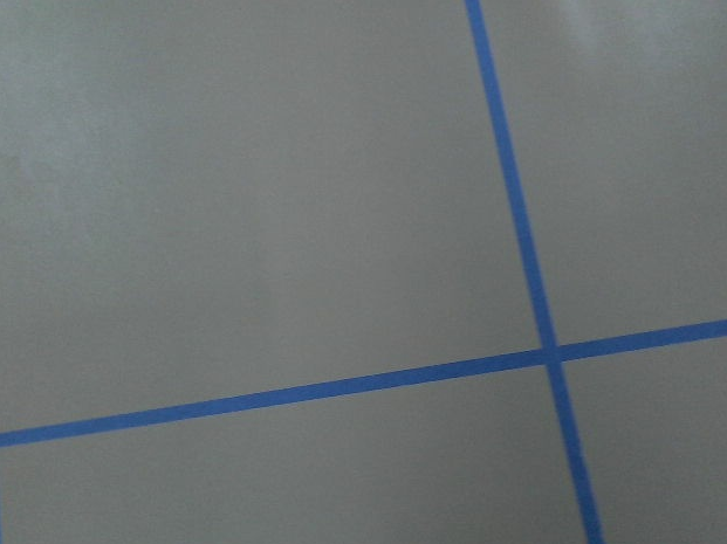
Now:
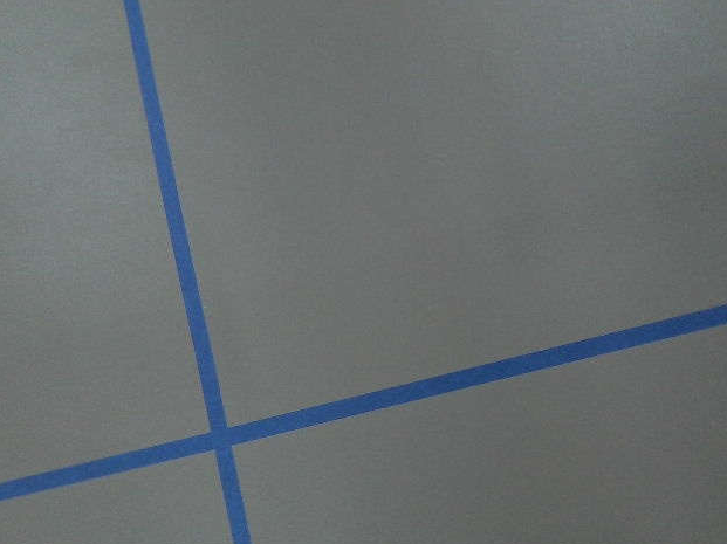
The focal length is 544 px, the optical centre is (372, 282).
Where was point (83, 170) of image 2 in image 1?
out of view
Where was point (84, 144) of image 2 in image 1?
out of view
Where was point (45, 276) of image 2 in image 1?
out of view
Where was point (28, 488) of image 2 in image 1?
out of view
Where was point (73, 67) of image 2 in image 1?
out of view
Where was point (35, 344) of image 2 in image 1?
out of view
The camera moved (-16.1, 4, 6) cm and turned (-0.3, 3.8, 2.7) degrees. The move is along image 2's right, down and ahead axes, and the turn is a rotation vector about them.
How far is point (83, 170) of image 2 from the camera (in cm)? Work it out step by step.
In image 1: out of view, so can't triangulate
Depth by eye: about 34.1 cm
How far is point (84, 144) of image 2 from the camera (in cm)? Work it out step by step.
In image 1: out of view, so can't triangulate
Depth by eye: about 34.3 cm
